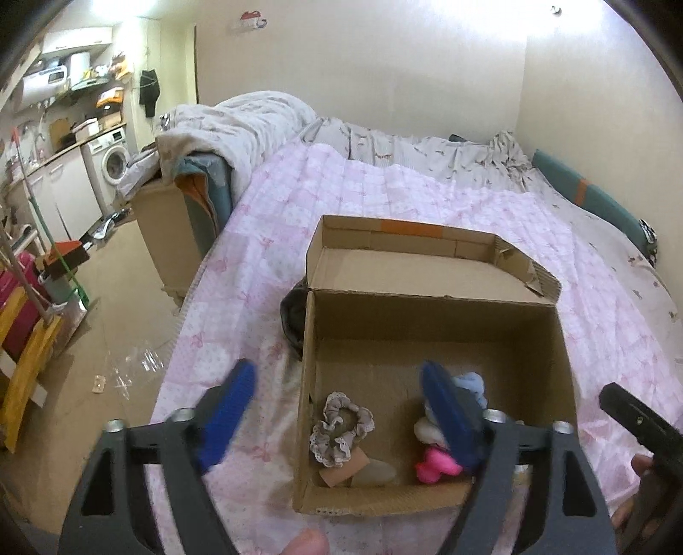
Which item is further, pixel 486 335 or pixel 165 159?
pixel 165 159

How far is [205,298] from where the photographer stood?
37.2cm

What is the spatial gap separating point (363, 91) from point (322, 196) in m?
1.162

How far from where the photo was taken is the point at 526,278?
291 millimetres

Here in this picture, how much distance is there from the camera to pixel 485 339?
0.307m

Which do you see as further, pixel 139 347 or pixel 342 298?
pixel 139 347

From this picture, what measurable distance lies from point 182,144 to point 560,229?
1075mm

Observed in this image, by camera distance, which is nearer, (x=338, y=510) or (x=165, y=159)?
(x=338, y=510)

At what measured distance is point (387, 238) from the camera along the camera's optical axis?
1.278 ft

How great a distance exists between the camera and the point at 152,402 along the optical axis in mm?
699

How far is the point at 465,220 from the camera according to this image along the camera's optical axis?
1.985ft

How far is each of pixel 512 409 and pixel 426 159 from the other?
0.986 metres

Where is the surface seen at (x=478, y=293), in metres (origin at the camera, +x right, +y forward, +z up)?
(0.141, 0.240, -0.003)

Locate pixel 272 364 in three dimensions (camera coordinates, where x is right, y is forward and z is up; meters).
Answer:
(-0.083, 0.317, -0.093)

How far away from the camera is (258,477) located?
0.207 metres

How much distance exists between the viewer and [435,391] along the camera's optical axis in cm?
9.5

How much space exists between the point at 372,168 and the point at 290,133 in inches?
12.31

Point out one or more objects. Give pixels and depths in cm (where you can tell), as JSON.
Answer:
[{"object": "fluffy blue scrunchie", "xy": [472, 384]}, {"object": "crumpled duvet", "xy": [239, 124], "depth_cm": 54.3}, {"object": "brown carton", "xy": [171, 231], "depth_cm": 69.9}, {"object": "beige lace scrunchie", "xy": [342, 427]}, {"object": "open cardboard box", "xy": [431, 301], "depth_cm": 23.2}, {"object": "pink quilt", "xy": [384, 197], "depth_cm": 68.7}]
